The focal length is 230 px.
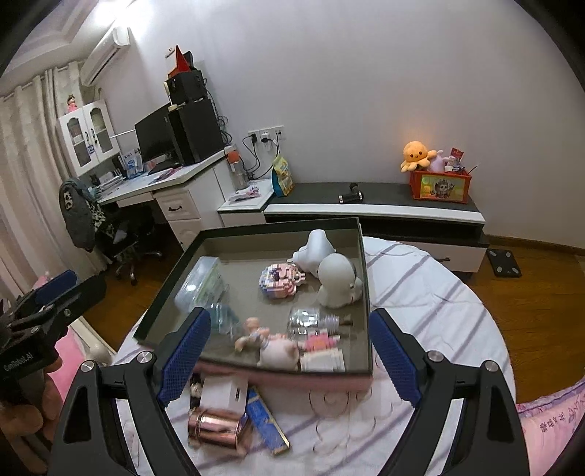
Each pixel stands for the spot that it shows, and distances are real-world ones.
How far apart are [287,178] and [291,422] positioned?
4.087 feet

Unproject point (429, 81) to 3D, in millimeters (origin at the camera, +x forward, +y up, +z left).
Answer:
(728, 865, -719)

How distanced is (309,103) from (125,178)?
1936 millimetres

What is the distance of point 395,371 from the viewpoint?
7.6 centimetres

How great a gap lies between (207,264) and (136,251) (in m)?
1.868

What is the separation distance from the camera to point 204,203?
116.2 cm

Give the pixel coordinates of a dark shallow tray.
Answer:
[366, 292]

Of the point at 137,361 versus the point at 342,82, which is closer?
the point at 137,361

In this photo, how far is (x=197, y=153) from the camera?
1.126 meters

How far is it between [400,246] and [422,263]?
0.052 m

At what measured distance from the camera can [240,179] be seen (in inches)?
53.96

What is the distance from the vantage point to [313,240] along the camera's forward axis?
0.303 metres

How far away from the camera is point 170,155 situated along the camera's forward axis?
4.726 feet

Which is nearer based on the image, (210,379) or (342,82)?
(210,379)

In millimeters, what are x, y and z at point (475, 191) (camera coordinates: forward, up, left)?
(980, 361, -1130)

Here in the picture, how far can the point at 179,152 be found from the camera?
1.110m

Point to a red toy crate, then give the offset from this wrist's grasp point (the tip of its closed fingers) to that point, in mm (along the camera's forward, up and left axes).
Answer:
(440, 187), offset (769, 353, -750)

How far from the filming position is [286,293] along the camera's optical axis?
0.293 m

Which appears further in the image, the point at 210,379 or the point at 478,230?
the point at 478,230
